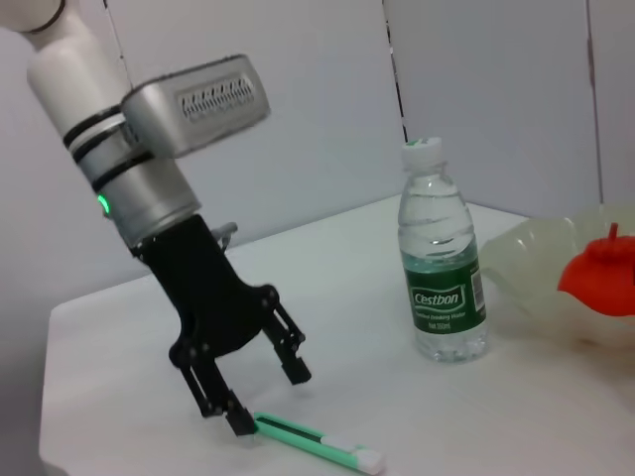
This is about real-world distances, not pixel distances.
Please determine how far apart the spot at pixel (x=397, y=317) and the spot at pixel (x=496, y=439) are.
20.7 cm
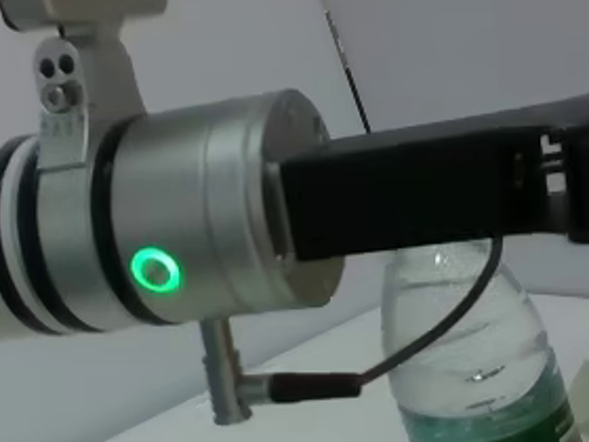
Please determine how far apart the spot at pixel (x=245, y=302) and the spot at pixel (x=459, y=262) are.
10.8 cm
